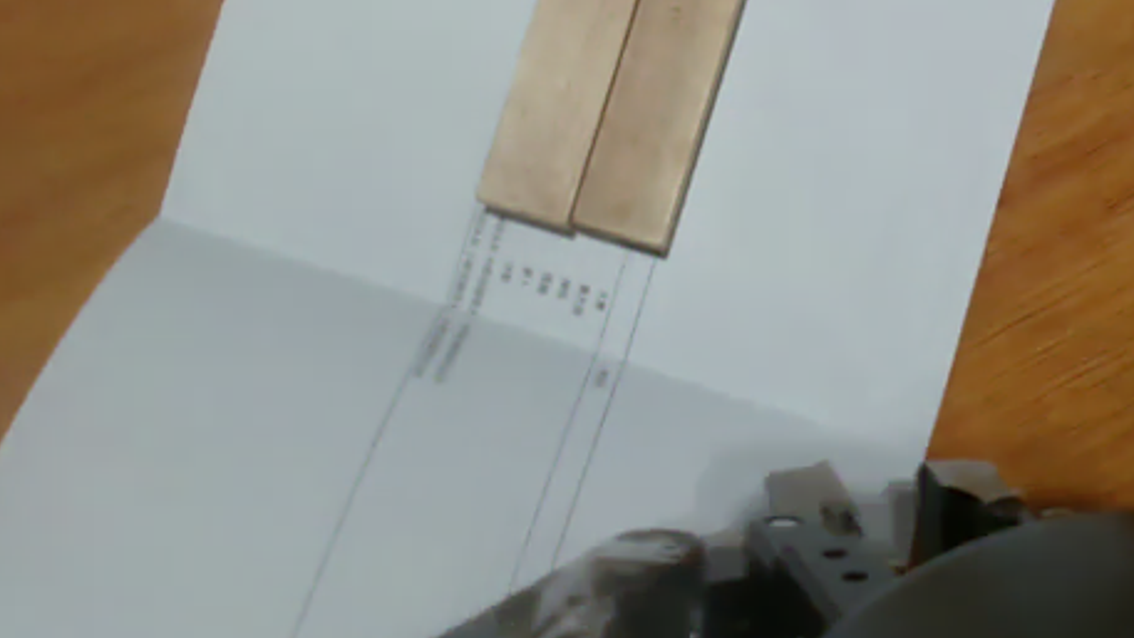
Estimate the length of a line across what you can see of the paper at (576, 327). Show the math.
Actual size ≈ 20.8 cm
Edge pixels: (166, 210), (929, 428)
Size in the image = √((929 − 166)² + (428 − 210)²) = 794 px
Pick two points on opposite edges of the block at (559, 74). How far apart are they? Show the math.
Actual size ≈ 2.4 cm
Edge pixels: (517, 62), (608, 89)
Size in the image = √((608 − 517)² + (89 − 62)²) = 95 px
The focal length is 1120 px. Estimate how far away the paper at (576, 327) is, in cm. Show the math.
Distance = focal length × actual size ÷ size in the image = 1120 × 20.8 ÷ 794 = 29.3 cm
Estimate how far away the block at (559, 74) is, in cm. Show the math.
Distance = focal length × actual size ÷ size in the image = 1120 × 2.4 ÷ 95 = 28.3 cm
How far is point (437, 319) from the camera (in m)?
0.294
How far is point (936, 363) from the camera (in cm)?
28.9
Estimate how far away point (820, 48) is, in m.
0.296
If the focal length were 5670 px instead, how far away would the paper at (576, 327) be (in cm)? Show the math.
Distance = focal length × actual size ÷ size in the image = 5670 × 20.8 ÷ 794 = 148.5 cm
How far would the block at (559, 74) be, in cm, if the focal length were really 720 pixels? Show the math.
Distance = focal length × actual size ÷ size in the image = 720 × 2.4 ÷ 95 = 18.2 cm
